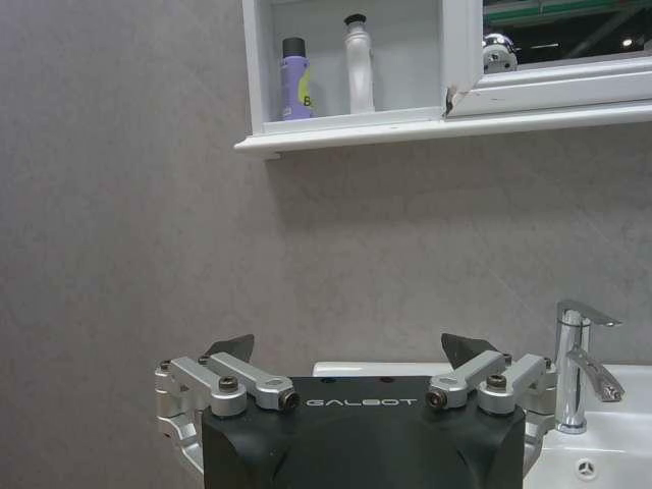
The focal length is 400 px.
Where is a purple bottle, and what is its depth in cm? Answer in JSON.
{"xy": [295, 66], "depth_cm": 58.7}
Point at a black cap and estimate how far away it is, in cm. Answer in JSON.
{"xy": [292, 45], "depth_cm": 58.6}
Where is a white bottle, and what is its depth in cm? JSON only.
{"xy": [357, 40], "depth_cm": 58.4}
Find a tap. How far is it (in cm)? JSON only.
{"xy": [576, 366], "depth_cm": 55.0}
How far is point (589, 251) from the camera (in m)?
0.614
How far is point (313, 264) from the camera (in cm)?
69.9
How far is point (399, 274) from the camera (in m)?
0.672
